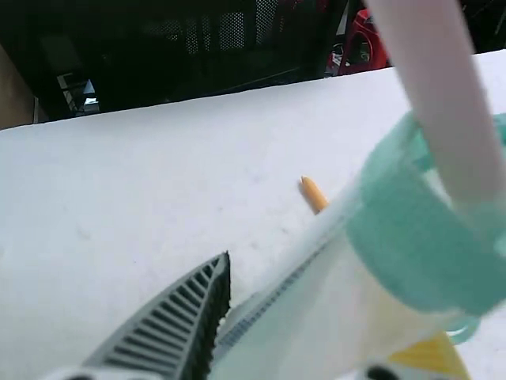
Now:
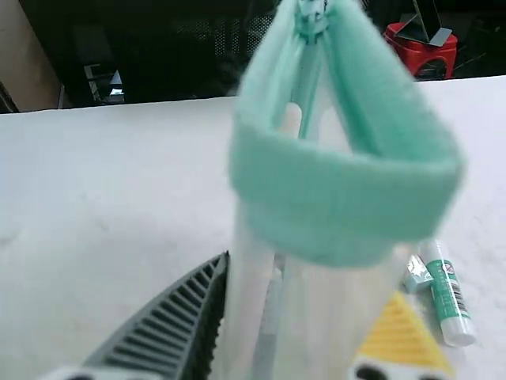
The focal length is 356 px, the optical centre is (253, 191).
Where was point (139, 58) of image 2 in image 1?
[111, 65]
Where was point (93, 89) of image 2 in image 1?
[68, 99]
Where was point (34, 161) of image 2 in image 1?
[12, 181]
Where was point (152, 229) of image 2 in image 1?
[139, 238]
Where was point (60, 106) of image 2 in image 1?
[35, 120]
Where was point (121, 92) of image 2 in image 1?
[95, 101]
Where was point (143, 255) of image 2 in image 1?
[132, 265]
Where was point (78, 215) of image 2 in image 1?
[62, 231]
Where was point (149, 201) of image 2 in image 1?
[133, 210]
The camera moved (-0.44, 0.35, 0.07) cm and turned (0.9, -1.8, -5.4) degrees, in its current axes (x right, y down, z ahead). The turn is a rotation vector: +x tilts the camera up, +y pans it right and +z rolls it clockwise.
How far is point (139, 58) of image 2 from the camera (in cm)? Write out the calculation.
In image 1: (111, 65)
Lens distortion: small
Corrected for the turn = (111, 65) rotated by (-0.9, 1.8, 5.4) degrees = (136, 61)
Disparity in x = 136 − 139 = -3 px, too small to triangulate
Depth by eye ≈ 58.3 cm
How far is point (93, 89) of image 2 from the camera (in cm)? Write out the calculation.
In image 1: (68, 99)
Lens distortion: small
Corrected for the turn = (68, 99) rotated by (-0.9, 1.8, 5.4) degrees = (92, 90)
Disparity in x = 92 − 93 = -1 px, too small to triangulate
Depth by eye ≈ 145.0 cm
